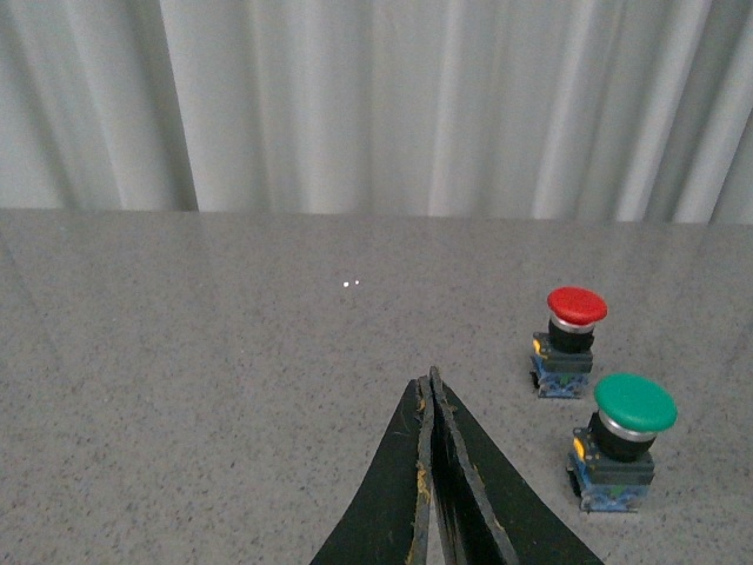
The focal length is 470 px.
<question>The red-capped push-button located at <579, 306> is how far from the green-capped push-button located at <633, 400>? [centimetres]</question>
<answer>8.6cm</answer>
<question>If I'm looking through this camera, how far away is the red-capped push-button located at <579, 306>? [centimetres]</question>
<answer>30.8cm</answer>
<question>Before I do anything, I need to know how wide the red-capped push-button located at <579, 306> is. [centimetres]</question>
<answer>3.6cm</answer>
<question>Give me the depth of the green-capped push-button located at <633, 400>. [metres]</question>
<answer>0.234m</answer>
